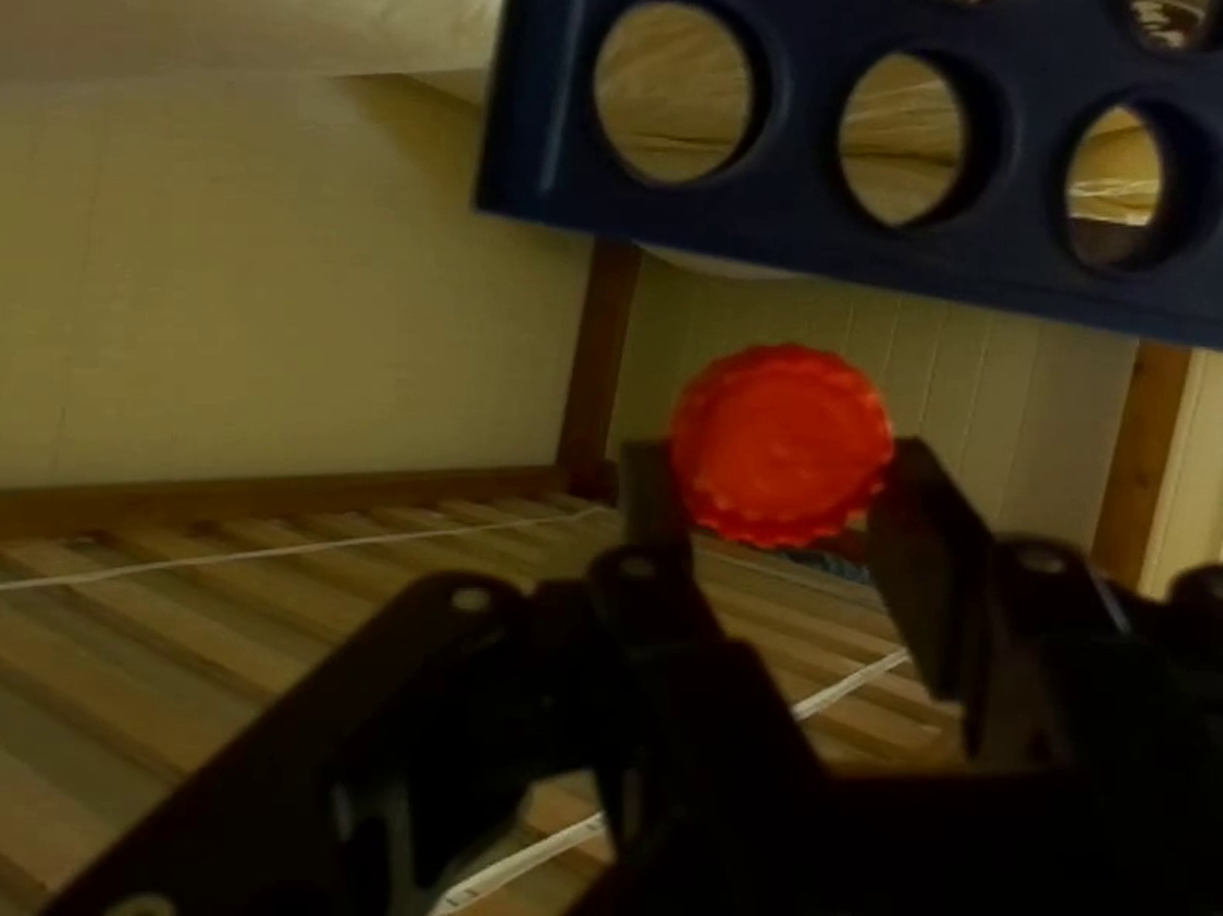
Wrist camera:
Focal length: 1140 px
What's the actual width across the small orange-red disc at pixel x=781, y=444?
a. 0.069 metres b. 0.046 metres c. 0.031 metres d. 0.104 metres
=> c.
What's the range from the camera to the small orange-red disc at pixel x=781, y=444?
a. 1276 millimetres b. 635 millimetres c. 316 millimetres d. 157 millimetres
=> d.
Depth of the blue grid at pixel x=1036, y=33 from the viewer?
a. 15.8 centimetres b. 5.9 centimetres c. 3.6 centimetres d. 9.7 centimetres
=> a.
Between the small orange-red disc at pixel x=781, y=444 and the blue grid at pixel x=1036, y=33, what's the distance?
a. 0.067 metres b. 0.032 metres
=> a.
